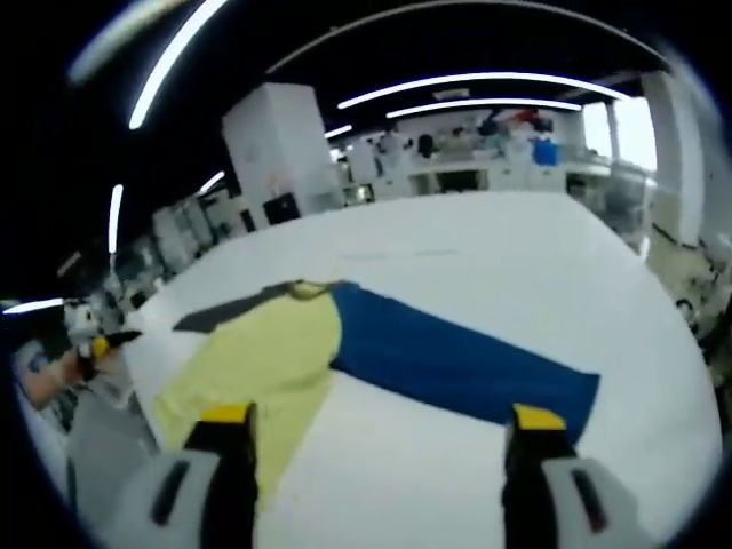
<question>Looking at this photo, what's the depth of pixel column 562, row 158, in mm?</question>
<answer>Roughly 1710 millimetres.</answer>
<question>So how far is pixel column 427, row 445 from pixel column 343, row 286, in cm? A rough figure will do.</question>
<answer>Roughly 34 centimetres.</answer>
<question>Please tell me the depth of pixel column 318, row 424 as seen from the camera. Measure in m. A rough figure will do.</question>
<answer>Roughly 0.23 metres.</answer>
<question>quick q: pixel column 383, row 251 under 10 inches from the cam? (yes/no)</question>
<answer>No.</answer>
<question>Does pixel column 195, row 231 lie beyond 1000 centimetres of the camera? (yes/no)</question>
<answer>No.</answer>
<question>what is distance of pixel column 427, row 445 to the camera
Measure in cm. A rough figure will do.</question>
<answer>Roughly 18 centimetres.</answer>
